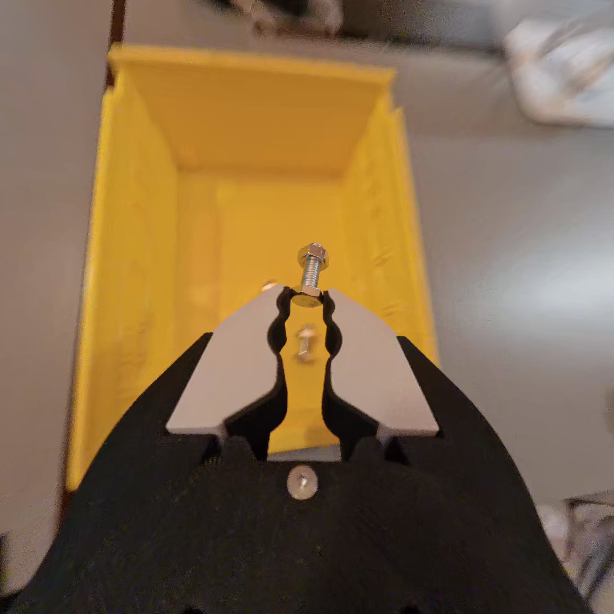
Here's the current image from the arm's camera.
**Question:** What's the depth to the yellow bin at x=132, y=265, in centimeters? Answer in JSON.
**Answer:** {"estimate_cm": 19.1}

**Question:** Is it the surface at x=398, y=137 or the silver bolt at x=310, y=275 that's farther from the camera? Answer in JSON.
**Answer:** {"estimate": "surface at x=398, y=137"}

**Question:** How much distance separates the camera from the surface at x=271, y=80, in centimeters? Answer in JSON.
**Answer:** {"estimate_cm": 20.4}

**Question:** Can you tell if the surface at x=438, y=180 is more than 69 cm away from the camera? Answer in JSON.
**Answer:** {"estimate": false}

**Question:** Distance of the surface at x=41, y=508 from the lens, in centimeters? Answer in JSON.
**Answer:** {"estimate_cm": 21.1}

